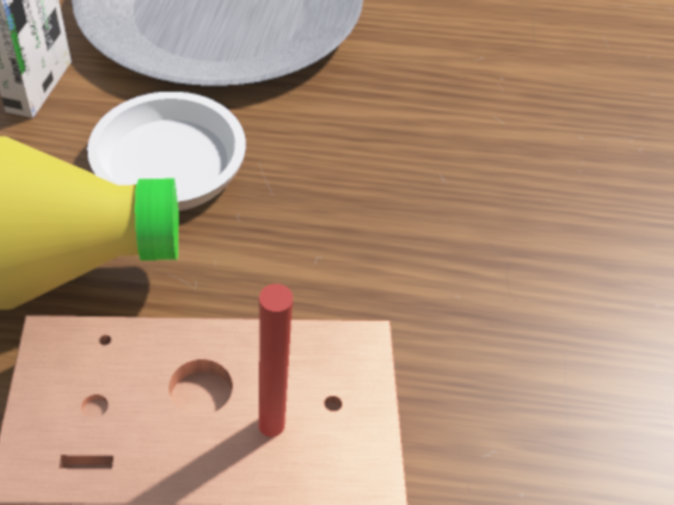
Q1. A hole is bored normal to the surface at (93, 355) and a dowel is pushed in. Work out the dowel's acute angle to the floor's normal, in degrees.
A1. 0

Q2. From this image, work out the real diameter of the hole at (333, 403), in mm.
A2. 6

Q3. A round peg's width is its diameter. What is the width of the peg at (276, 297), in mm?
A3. 9

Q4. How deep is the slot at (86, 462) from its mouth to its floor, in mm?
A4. 6

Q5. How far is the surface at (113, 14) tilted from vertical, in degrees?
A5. 70

